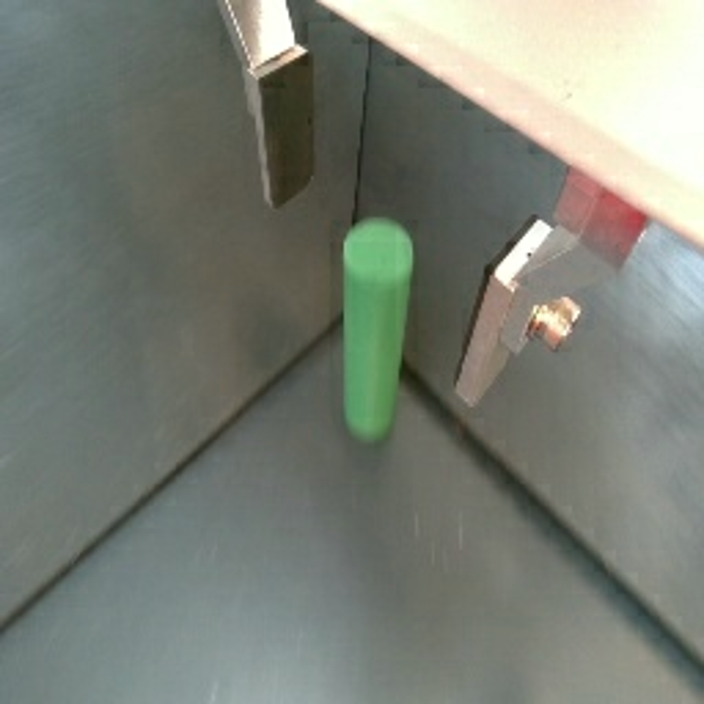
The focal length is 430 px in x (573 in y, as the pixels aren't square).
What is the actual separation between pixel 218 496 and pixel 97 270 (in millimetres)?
113

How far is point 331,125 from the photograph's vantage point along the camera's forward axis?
0.29 m

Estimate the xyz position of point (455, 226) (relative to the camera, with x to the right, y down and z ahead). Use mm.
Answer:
(69, -60, 267)

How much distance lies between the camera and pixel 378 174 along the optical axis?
0.976ft

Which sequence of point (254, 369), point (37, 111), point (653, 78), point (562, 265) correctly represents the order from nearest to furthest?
point (653, 78), point (562, 265), point (37, 111), point (254, 369)

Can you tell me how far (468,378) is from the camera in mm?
126

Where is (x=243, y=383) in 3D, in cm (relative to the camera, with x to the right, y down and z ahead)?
(-6.2, 1.3, 26.7)

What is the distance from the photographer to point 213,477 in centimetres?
25.3

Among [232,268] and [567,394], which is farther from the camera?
[232,268]

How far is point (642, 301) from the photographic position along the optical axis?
0.22m

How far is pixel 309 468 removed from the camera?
0.840 feet

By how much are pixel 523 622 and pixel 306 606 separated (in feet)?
0.36

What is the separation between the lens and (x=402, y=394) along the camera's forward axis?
281 millimetres

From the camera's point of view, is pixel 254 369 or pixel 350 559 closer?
pixel 350 559

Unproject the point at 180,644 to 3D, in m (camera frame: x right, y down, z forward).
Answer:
(-0.081, 0.108, 0.211)

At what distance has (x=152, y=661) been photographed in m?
0.21

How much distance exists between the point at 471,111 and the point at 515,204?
55 mm

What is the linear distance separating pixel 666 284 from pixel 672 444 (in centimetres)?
5.9

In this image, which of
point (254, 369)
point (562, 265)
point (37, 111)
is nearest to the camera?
point (562, 265)

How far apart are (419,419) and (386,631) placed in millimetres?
97

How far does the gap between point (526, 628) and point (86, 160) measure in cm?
28.8

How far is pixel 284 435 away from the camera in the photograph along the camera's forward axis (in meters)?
0.27

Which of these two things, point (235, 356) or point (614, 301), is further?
point (235, 356)
